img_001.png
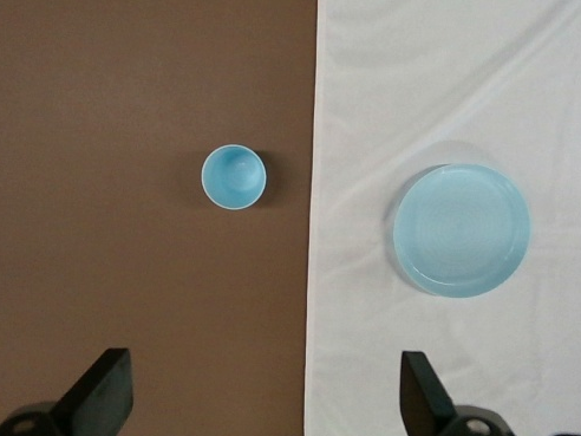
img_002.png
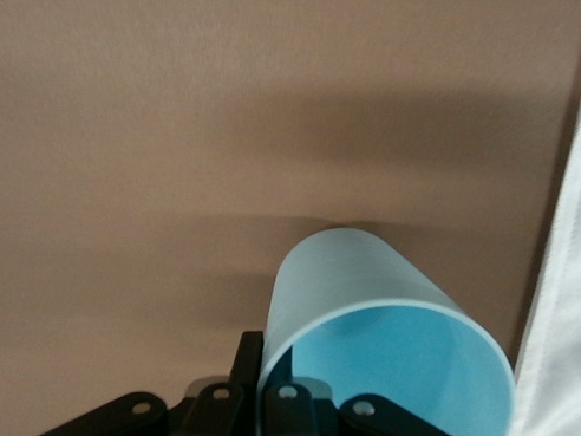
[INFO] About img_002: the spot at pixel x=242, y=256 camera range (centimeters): 22
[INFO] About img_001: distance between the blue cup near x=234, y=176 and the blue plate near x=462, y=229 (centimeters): 32
